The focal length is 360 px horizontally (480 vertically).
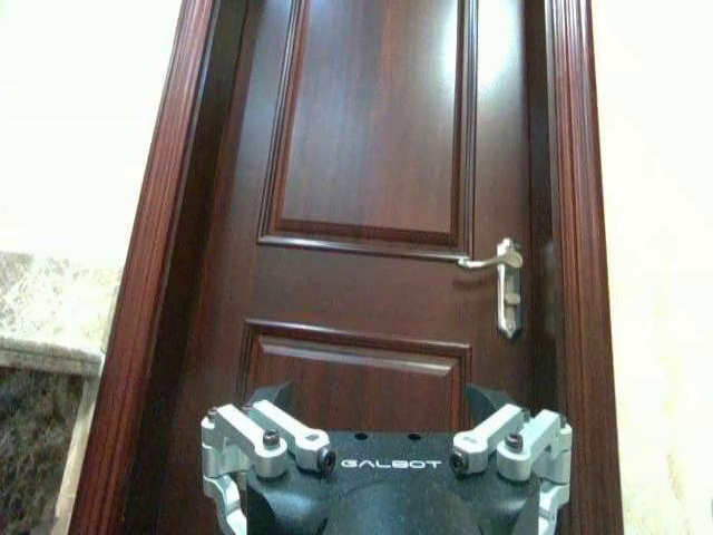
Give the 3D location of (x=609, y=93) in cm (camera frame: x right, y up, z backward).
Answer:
(44.7, 24.3, -65.1)

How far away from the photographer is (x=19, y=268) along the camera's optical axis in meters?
0.67

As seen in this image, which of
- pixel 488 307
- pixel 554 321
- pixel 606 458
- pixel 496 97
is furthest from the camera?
pixel 496 97

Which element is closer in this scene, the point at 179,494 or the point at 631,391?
the point at 631,391

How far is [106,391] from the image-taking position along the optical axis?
614 millimetres

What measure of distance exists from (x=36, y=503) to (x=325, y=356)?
0.47 m

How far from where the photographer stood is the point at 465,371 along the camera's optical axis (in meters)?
0.68

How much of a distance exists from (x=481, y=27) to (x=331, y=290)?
0.57 meters

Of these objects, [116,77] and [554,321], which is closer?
[554,321]

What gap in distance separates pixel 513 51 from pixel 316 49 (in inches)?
17.68

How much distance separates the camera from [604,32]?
26.95 inches

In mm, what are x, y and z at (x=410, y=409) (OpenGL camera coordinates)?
(90, -190, -672)

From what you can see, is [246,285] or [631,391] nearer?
[631,391]

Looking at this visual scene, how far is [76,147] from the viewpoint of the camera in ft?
2.42

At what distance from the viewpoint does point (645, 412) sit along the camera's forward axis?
52.3 cm

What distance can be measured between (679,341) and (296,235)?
0.67m

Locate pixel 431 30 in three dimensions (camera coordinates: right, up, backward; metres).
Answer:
(0.162, 0.422, -0.842)

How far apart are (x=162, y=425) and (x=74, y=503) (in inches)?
5.69

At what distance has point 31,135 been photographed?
0.75 meters

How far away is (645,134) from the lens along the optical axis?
62.0 cm

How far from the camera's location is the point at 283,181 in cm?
79.9

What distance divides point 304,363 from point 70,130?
0.61 m

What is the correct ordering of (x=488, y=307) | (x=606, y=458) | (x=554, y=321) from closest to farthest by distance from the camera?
1. (x=606, y=458)
2. (x=554, y=321)
3. (x=488, y=307)
